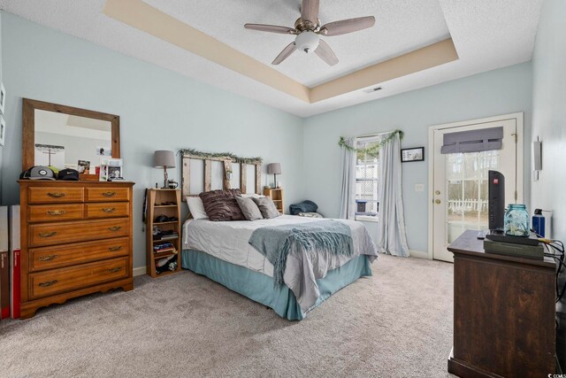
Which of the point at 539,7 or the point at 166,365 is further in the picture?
the point at 539,7

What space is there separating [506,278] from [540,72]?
7.21 ft

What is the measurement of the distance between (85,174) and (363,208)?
172 inches

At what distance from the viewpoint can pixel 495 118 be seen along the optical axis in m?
3.39

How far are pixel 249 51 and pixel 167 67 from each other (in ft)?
3.84

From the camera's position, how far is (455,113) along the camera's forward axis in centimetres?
375

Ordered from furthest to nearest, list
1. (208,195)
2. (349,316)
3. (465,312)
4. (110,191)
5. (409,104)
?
(409,104) > (208,195) > (110,191) > (349,316) > (465,312)

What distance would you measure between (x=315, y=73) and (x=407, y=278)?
3.37 metres

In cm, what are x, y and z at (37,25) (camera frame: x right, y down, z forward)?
(-252, -168, 256)

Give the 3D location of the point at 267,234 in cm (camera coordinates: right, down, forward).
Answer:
(-15, 43, 240)

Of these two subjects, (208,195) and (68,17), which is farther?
(208,195)

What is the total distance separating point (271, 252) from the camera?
2.28 m

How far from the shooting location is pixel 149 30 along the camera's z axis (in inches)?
105

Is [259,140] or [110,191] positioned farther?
[259,140]

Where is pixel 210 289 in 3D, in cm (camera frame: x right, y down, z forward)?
(-80, 112, 279)

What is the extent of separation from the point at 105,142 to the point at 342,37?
10.4 ft

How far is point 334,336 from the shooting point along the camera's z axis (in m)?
1.90

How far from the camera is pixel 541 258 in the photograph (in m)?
1.25

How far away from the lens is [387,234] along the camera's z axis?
14.3 feet

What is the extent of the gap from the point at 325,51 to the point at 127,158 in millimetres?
2738

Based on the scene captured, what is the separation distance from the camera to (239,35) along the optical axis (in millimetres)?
3152

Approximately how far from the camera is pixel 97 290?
8.29 ft

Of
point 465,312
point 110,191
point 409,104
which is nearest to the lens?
point 465,312
